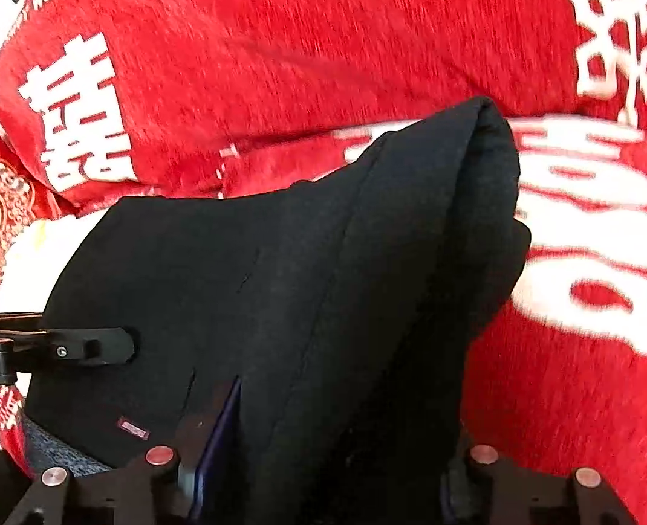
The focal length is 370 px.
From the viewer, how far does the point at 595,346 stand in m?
0.155

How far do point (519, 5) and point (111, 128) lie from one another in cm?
62.0

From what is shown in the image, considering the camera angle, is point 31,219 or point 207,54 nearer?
point 207,54

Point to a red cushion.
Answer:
(1,203)

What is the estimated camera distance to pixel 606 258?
7.48 inches

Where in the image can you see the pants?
(298,301)

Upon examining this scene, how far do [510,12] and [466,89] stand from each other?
10.1cm

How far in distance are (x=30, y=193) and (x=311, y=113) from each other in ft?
2.310

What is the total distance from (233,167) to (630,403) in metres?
0.513

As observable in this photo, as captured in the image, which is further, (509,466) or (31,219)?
(31,219)

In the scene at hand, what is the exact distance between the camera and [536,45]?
0.869 ft

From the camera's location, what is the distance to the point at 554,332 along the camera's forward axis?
17.2 centimetres

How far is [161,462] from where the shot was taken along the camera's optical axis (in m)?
0.071

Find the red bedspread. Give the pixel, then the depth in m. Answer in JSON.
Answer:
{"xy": [631, 360], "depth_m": 0.142}

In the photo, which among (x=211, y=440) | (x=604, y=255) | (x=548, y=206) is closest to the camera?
(x=211, y=440)

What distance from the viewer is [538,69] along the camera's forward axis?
0.929ft

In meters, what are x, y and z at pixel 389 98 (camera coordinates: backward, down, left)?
(-0.376, -0.181, -0.072)

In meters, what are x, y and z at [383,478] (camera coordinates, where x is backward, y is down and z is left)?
(-0.091, 0.061, -0.017)

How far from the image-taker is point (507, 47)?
282 mm

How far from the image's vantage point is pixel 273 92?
0.421 metres
